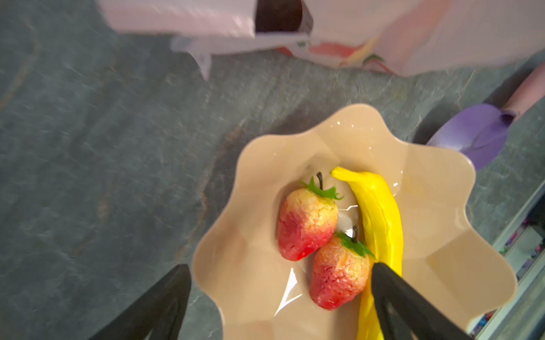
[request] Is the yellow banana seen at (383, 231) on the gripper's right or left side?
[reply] right
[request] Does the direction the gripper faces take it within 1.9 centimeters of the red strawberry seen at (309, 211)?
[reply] no
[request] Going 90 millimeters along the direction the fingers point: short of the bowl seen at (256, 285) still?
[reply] no
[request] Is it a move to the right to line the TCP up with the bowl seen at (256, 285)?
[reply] no
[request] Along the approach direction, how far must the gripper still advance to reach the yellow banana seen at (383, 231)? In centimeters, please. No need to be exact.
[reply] 6
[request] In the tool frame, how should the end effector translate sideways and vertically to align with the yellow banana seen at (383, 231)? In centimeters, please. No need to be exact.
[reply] 9 right, 3 down
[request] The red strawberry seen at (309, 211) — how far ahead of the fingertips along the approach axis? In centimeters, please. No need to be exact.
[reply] 7
